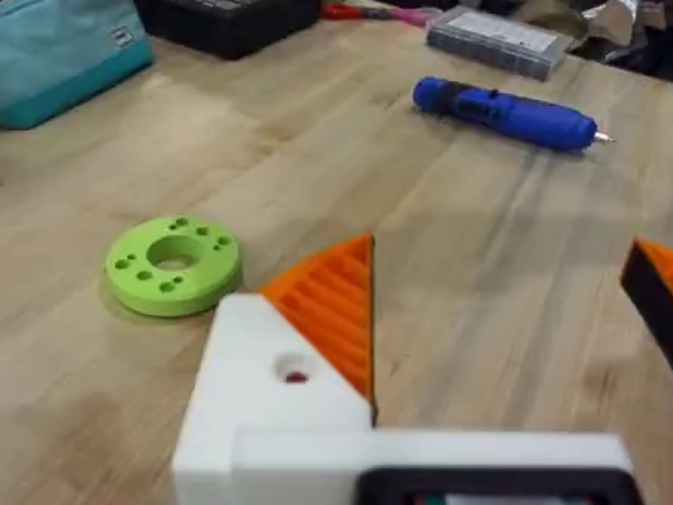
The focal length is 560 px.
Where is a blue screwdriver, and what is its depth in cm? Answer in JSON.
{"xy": [544, 123], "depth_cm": 59.7}
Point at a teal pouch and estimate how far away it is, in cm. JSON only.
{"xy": [54, 43], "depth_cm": 54.2}
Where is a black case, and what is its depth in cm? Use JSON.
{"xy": [227, 11], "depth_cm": 67.3}
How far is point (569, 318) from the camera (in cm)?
41.2
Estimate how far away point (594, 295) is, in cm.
43.6
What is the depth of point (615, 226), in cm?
51.7
